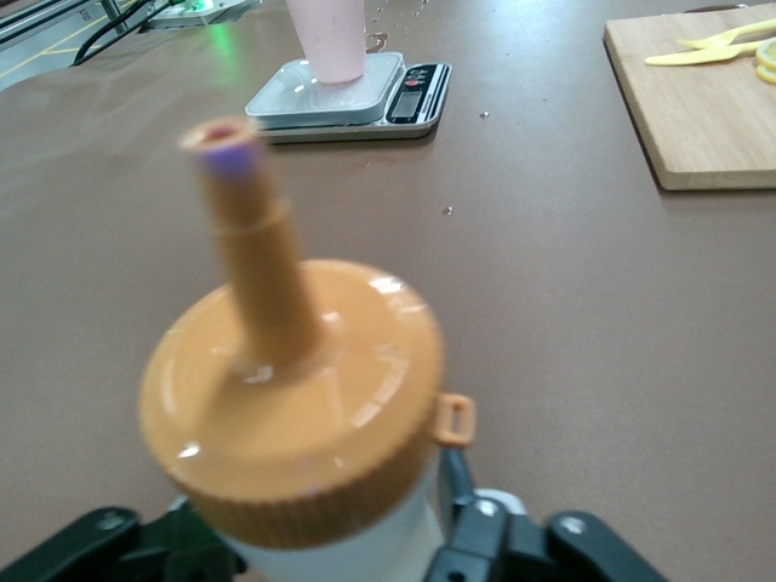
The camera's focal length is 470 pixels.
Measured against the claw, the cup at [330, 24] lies left.
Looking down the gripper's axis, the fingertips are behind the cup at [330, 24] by 307 millimeters.
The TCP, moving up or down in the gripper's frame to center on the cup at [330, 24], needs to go 277 millimeters up.
